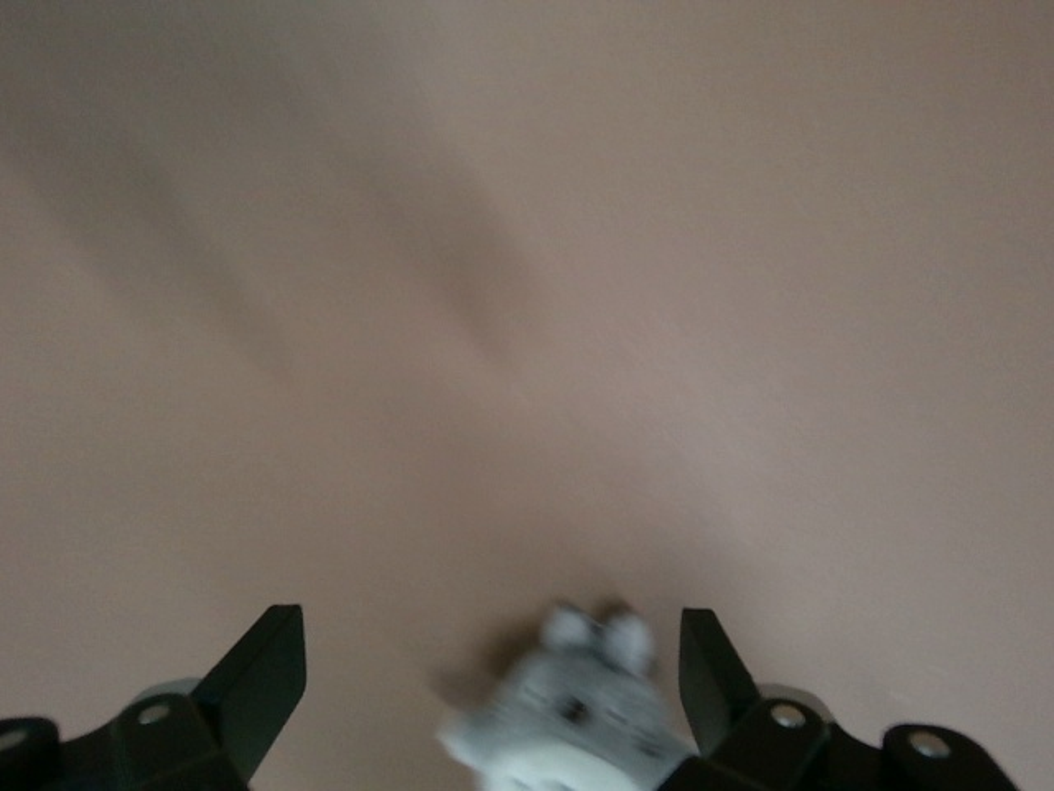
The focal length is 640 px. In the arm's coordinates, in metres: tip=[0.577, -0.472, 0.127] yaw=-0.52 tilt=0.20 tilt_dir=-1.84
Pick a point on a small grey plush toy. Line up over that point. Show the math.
Small grey plush toy: at (577, 717)
Going straight down, the gripper lands at: (494, 461)
Error right in the picture: about 0.032 m
Error up in the picture: about -0.102 m
Picture right, in the arm's axes = (cos(yaw), sin(yaw)) = (cos(-0.52), sin(-0.52)) = (0.868, -0.497)
Picture up, in the arm's axes = (-sin(yaw), cos(yaw)) = (0.497, 0.868)
Move = error right * picture right + error up * picture up = 0.032 * (0.868, -0.497) + (-0.102) * (0.497, 0.868) = (-0.023, -0.104) m
Target = tip + move = (0.577, -0.472) + (-0.023, -0.104) = (0.554, -0.576) m
Length of the move = sqrt((-0.023)^2 + (-0.104)^2) = 0.107 m
Lined up to begin with (within 0.02 m)? 0.107 >= 0.02, so no
